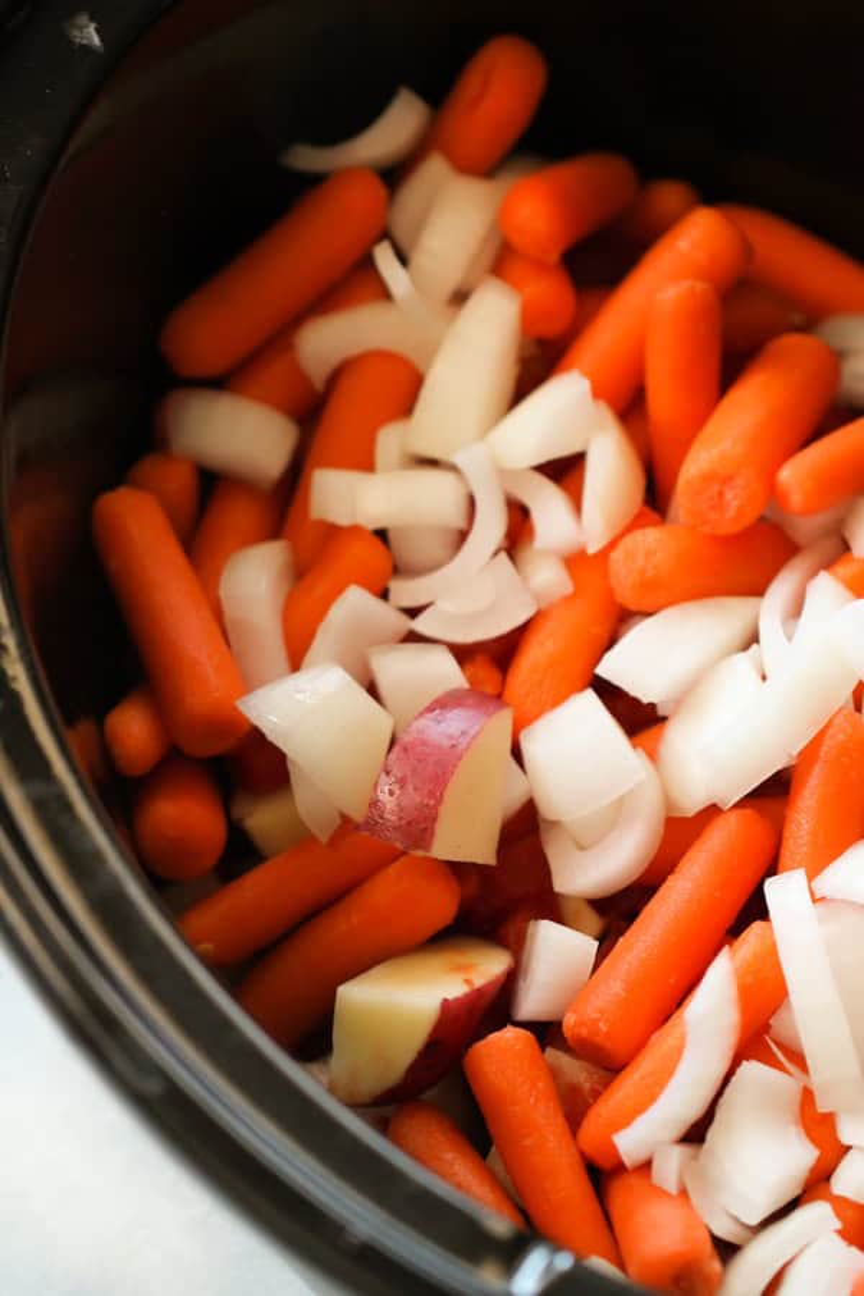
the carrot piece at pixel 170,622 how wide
15 mm.
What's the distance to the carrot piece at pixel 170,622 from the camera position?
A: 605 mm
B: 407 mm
B: 407 mm
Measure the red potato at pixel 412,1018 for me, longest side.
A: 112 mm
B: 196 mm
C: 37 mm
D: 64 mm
C: 37 mm
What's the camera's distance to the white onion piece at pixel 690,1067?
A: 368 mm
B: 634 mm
A: 368 mm
